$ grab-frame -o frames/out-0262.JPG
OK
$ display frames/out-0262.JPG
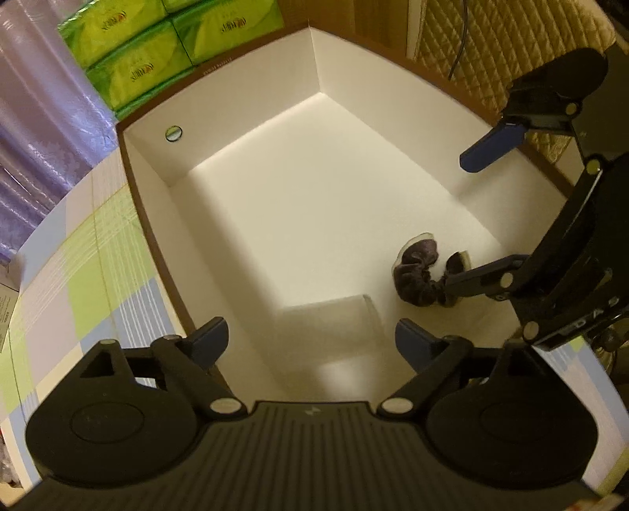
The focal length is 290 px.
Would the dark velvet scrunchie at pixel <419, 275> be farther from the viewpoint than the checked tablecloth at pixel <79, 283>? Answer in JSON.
{"result": false}
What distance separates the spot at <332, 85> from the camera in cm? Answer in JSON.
{"result_cm": 33.0}
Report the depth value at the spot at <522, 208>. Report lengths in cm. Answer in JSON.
{"result_cm": 19.4}
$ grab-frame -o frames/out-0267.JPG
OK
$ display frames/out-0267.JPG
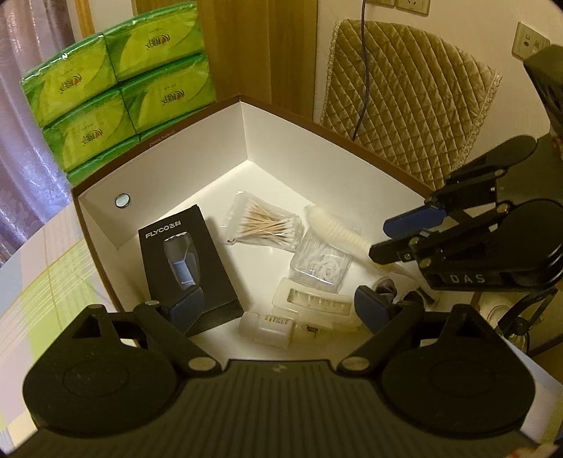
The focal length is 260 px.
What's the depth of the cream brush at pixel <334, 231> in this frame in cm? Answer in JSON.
{"result_cm": 29.2}
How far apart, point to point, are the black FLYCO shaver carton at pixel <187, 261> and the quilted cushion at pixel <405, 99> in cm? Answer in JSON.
{"result_cm": 58.9}
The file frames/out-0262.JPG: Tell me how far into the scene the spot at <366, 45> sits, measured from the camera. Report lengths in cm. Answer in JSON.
{"result_cm": 23.5}
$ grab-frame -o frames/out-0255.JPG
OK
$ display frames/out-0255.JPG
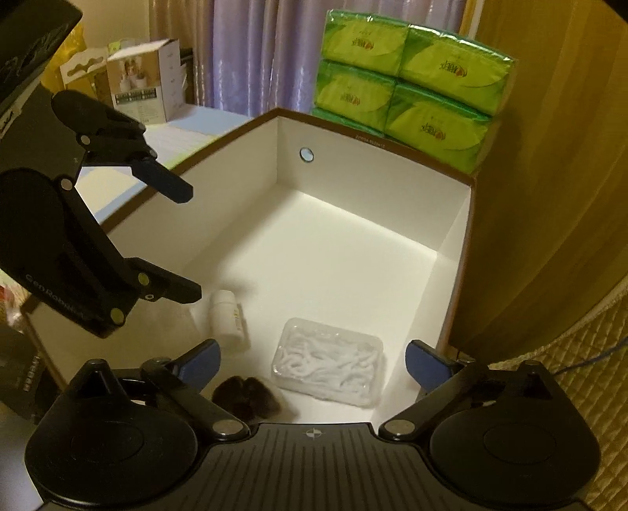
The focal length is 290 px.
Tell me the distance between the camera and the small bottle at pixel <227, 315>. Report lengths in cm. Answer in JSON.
{"result_cm": 25.0}
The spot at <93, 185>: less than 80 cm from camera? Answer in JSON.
{"result": true}
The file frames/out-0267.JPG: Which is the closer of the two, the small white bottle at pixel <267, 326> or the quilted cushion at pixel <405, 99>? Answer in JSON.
{"result": "small white bottle"}
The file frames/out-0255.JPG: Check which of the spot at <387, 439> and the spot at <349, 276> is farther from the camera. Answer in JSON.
{"result": "spot at <349, 276>"}
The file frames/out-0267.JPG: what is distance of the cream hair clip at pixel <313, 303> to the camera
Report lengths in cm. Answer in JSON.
{"result_cm": 24.1}
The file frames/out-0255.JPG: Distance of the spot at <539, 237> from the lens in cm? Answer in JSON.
{"result_cm": 43.7}
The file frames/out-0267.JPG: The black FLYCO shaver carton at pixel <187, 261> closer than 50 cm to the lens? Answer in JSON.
{"result": true}
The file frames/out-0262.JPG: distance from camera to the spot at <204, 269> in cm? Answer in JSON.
{"result_cm": 25.5}
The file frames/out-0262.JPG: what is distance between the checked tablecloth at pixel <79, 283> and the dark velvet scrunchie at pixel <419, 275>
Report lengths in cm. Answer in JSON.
{"result_cm": 40.7}
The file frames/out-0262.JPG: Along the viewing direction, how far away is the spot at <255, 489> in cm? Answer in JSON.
{"result_cm": 3.7}
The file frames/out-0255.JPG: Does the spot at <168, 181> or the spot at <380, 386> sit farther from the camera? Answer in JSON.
{"result": "spot at <380, 386>"}
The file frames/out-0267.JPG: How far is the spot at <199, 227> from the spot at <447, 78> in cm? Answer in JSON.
{"result_cm": 57.8}
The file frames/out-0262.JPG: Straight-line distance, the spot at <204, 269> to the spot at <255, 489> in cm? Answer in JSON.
{"result_cm": 23.7}
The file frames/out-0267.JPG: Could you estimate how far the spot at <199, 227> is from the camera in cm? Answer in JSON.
{"result_cm": 27.5}
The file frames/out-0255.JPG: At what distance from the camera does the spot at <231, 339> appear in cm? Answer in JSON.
{"result_cm": 24.2}
